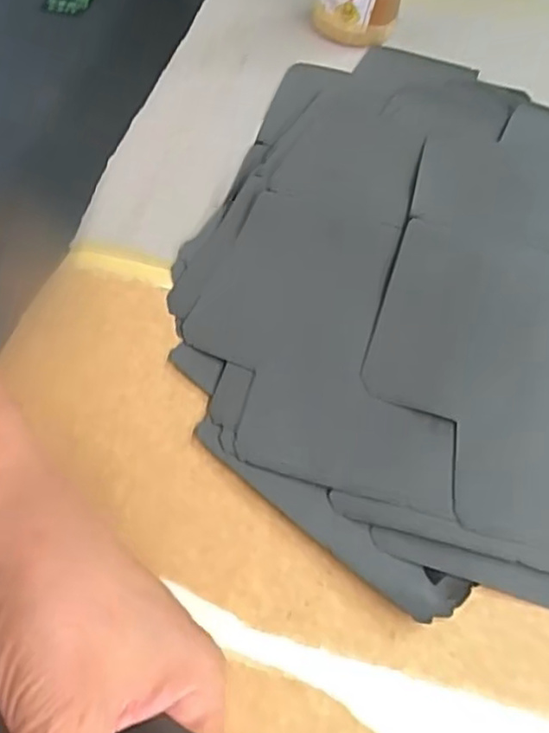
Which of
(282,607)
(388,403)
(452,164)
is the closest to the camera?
(282,607)

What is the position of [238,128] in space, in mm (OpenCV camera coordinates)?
(-24, -158, 425)

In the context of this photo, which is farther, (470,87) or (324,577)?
(470,87)

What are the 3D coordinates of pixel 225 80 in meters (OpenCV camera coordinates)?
(-0.035, -0.208, 0.461)

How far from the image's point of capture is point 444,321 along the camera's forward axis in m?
0.34

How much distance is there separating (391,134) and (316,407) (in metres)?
0.20

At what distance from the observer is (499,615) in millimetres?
285

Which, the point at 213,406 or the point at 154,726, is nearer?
the point at 154,726

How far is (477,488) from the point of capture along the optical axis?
30.3cm

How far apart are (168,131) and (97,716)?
35.3 centimetres

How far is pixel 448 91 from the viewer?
457 millimetres

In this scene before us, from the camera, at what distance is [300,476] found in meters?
0.30

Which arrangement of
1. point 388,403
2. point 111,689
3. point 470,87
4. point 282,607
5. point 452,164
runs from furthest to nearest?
point 470,87
point 452,164
point 388,403
point 282,607
point 111,689

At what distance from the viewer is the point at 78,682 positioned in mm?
186

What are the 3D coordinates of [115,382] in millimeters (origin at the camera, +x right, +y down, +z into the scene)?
(-78, 7, 320)

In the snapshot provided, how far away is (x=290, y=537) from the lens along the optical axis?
29.4 centimetres

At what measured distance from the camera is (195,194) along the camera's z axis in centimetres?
39.5

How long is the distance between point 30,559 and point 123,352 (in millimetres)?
149

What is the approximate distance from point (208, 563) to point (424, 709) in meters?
0.09

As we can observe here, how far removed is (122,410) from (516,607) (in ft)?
0.60

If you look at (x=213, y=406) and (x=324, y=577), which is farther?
(x=213, y=406)

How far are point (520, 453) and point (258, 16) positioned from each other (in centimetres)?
39.3

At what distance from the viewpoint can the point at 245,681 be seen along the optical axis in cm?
26.3
